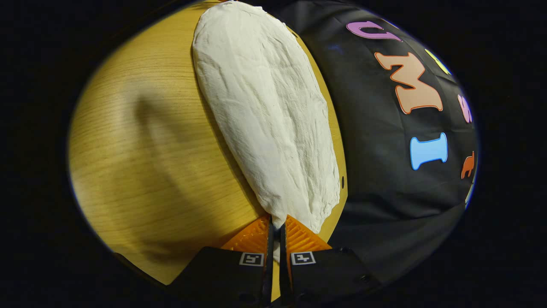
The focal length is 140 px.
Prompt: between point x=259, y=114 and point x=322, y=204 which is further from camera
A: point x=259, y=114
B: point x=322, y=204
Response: B

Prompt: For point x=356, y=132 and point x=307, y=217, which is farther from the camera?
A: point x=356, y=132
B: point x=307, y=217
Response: A

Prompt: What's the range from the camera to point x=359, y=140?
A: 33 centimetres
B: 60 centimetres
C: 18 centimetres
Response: B

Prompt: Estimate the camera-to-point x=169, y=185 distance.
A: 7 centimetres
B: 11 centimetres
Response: A

